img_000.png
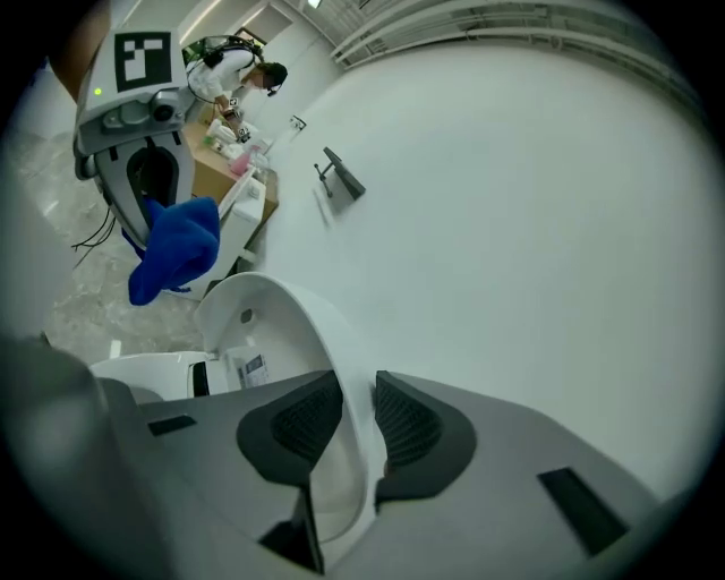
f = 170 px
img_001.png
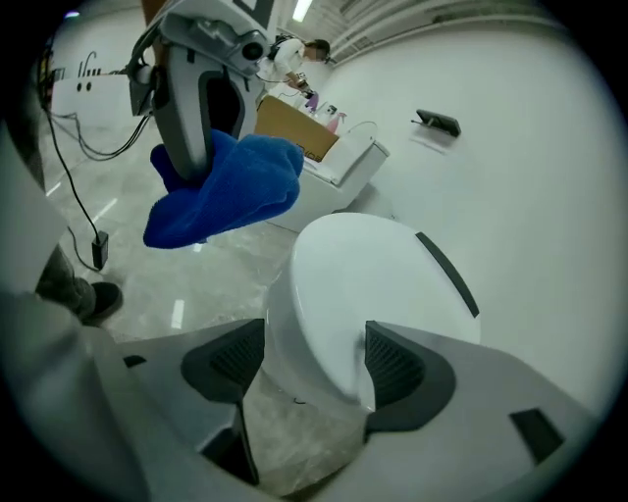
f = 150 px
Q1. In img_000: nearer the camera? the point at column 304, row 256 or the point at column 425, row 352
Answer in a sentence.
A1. Between the point at column 304, row 256 and the point at column 425, row 352, the one closer to the camera is the point at column 425, row 352.

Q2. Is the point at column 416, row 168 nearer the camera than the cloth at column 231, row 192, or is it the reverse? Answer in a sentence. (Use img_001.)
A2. Looking at the point at column 416, row 168 and the cloth at column 231, row 192, what sits nearer the lens is the cloth at column 231, row 192.

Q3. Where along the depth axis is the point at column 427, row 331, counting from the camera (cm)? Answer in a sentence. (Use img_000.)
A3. The scene depth at the point at column 427, row 331 is 29.2 centimeters.

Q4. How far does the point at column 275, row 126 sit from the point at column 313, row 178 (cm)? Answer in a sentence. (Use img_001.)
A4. The actual distance between the point at column 313, row 178 and the point at column 275, row 126 is close to 47.4 centimeters.

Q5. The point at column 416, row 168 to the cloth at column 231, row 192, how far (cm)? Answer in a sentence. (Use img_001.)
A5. The point at column 416, row 168 and the cloth at column 231, row 192 are 98.7 centimeters apart.

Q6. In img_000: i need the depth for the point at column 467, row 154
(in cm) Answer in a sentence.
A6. The point at column 467, row 154 appears at a camera distance of 33.2 centimeters.

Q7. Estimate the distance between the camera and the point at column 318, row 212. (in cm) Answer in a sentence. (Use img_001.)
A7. Measured from the camera, the point at column 318, row 212 is 91.2 centimeters away.

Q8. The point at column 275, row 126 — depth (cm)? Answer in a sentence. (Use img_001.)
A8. From the look of it, the point at column 275, row 126 is 77.9 centimeters from the camera.

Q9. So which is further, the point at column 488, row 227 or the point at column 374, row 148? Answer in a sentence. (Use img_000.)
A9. Out of the point at column 488, row 227 and the point at column 374, row 148, the one further from the camera is the point at column 374, row 148.

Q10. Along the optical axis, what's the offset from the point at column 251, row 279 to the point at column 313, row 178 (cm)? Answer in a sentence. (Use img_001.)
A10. The additional distance from the camera to the point at column 313, row 178, beyond the point at column 251, row 279, is 14.6 centimeters.

